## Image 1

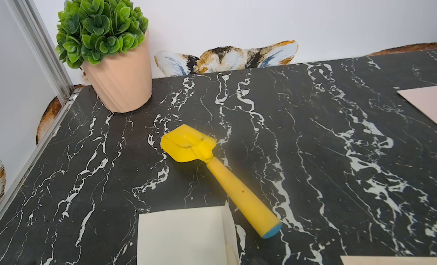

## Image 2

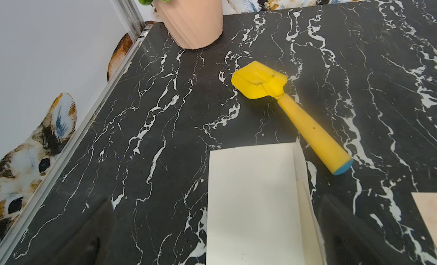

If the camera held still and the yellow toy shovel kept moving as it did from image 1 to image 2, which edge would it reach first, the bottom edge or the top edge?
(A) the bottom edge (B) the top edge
(B)
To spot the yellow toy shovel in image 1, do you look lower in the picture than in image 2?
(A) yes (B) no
(A)
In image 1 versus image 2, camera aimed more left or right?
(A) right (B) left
(A)
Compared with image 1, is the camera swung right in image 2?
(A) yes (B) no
(B)
